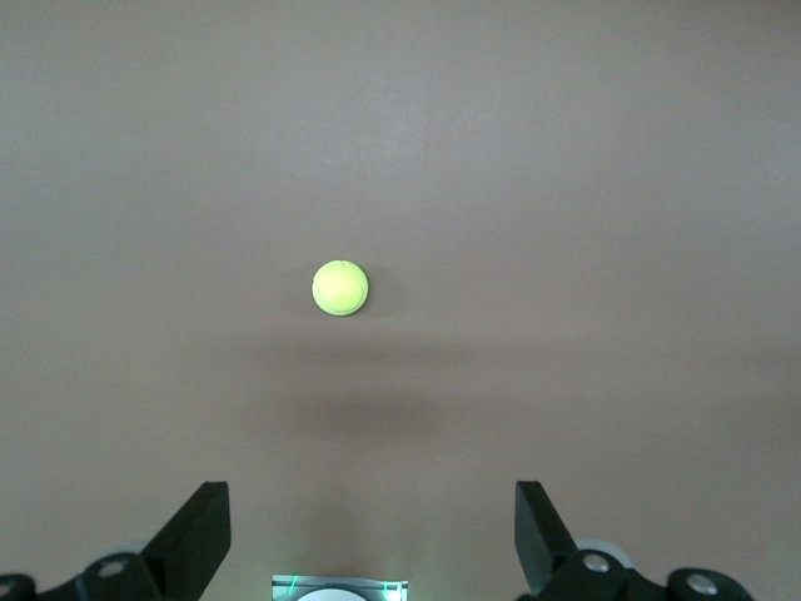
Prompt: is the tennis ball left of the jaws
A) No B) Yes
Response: B

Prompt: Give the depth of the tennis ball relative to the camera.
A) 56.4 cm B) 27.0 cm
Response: A

